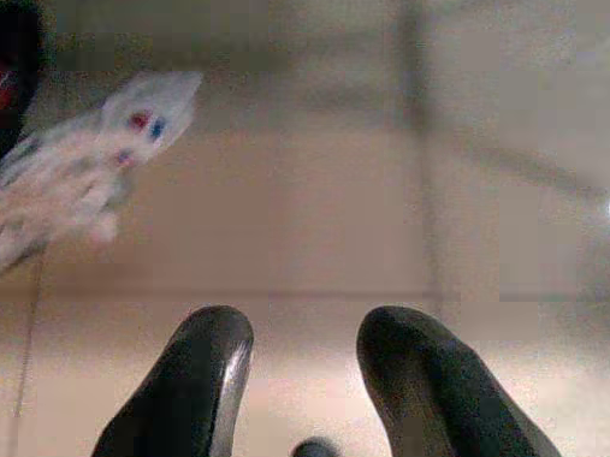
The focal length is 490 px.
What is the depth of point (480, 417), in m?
0.064
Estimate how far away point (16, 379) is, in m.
0.633
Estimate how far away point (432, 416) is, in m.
0.068
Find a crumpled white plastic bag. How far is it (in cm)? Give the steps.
Pixel: (76, 164)
Edges: (60, 123), (117, 224)
Span in the image = sqrt((117 - 60)^2 + (224 - 123)^2) = 116 px
Physical span ≈ 14.7 cm
Distance from the camera = focal length * physical span / span in the image = 490 * 14.7 / 116 = 62.1 cm
